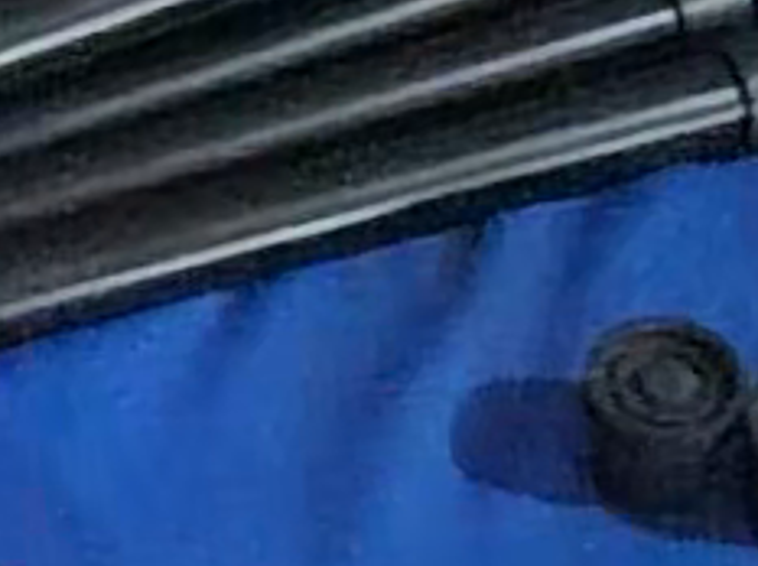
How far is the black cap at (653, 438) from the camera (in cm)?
41.5
